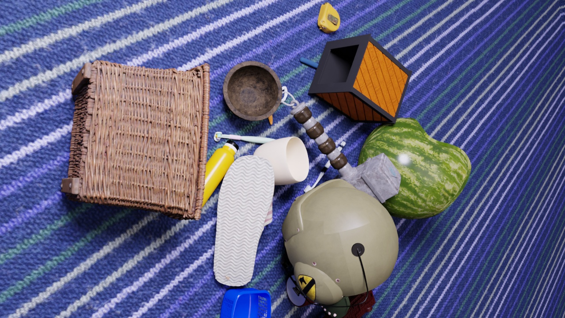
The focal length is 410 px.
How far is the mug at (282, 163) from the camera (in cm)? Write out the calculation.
Edge pixels: (253, 155), (308, 155)
Actual span across the view: about 11.7 cm
Span in the image = 308 - 253 = 55 px
Depth = focal length * actual span / span in the image = 410 * 11.7 / 55 = 87.2 cm
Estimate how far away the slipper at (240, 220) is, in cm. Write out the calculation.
Edge pixels: (256, 155), (222, 284)
Actual span across the view: about 26.5 cm
Span in the image = sqrt((256 - 222)^2 + (284 - 155)^2) = 133 px
Depth = focal length * actual span / span in the image = 410 * 26.5 / 133 = 81.7 cm
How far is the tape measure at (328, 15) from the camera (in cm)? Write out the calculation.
Edge pixels: (327, 2), (327, 33)
Actual span across the view: about 7.8 cm
Span in the image = 33 - 2 = 31 px
Depth = focal length * actual span / span in the image = 410 * 7.8 / 31 = 103.2 cm
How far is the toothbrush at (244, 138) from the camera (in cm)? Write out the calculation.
Edge pixels: (213, 136), (275, 139)
Actual span across the view: about 13.1 cm
Span in the image = sqrt((275 - 213)^2 + (139 - 136)^2) = 62 px
Depth = focal length * actual span / span in the image = 410 * 13.1 / 62 = 86.6 cm
